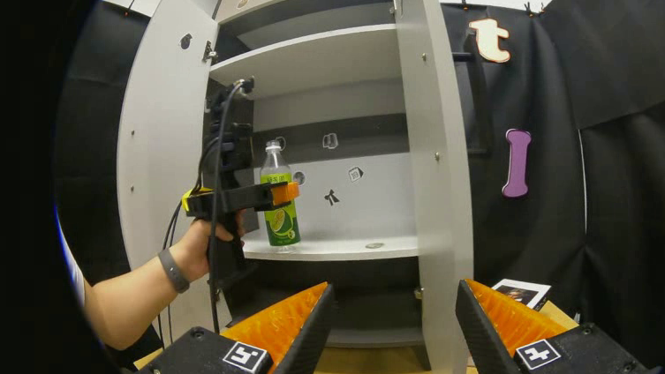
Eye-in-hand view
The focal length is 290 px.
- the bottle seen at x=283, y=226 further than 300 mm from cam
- Yes.
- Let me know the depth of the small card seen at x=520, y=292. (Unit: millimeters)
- 537 mm.
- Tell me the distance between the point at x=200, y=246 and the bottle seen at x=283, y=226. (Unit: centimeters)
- 26.1 cm.
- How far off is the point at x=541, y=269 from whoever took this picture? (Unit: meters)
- 0.965 m.
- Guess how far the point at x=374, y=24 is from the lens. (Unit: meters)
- 0.644 m.
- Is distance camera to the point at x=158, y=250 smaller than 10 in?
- No.
